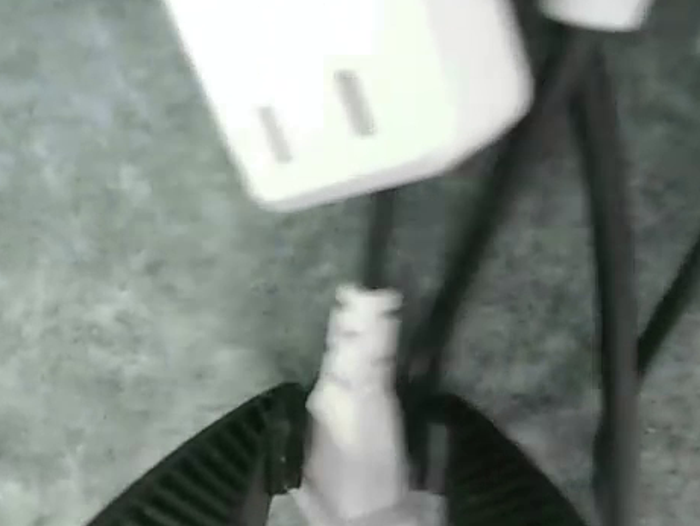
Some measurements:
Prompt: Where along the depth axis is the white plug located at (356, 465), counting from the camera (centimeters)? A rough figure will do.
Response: 11 centimeters

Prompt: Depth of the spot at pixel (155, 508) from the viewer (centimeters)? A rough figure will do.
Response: 9 centimeters

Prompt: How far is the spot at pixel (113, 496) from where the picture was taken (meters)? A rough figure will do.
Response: 0.13 meters

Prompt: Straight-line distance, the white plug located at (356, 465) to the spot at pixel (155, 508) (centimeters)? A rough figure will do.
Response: 3 centimeters

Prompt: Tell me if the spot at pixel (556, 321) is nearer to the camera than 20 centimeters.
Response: yes

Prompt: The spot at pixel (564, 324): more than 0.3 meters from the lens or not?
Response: no

